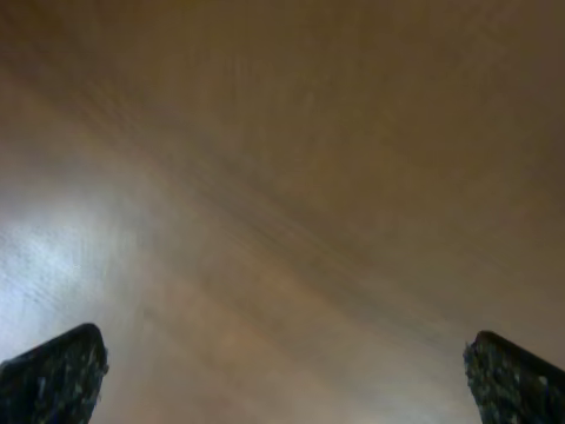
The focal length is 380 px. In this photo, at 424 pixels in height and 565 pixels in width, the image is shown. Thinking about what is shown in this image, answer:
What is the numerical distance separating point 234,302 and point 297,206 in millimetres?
79

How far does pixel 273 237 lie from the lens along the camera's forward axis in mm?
252

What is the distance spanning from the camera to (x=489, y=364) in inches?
3.40

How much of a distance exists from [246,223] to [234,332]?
7.7 centimetres

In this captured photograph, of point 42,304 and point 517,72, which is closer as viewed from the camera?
point 517,72

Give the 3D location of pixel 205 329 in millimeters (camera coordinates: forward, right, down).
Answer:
(269, -54, 82)

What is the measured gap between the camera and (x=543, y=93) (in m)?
0.212

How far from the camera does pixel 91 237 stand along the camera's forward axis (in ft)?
0.913

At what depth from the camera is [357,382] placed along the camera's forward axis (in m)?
0.252

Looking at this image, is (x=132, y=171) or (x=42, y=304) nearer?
(x=132, y=171)

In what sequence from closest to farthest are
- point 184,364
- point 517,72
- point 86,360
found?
1. point 86,360
2. point 517,72
3. point 184,364

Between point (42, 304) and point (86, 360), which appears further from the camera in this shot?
point (42, 304)

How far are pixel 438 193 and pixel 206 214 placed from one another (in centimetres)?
14.9

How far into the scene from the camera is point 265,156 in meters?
0.247

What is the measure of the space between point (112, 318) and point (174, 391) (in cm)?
7.0

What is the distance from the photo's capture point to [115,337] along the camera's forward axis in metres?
0.284

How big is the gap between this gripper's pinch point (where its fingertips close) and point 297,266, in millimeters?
156

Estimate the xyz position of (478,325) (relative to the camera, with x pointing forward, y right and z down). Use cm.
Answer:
(23.3, 12.2, 7.1)

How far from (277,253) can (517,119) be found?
0.166 m

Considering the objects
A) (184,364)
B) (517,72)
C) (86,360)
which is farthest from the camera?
(184,364)

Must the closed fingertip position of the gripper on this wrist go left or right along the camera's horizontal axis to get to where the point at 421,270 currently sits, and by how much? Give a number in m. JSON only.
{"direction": "right", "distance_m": 0.085}

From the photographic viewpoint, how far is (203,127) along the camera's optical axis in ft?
0.831

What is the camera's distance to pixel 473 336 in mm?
234

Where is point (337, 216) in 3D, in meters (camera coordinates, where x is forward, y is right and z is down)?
(0.243, 0.035, 0.003)

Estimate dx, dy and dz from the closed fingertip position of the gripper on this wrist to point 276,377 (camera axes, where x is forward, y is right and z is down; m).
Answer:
(0.168, -0.007, 0.080)

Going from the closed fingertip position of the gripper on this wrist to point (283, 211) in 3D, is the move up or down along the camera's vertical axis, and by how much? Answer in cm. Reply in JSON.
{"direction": "up", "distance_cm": 3.4}

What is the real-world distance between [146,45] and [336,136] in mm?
139
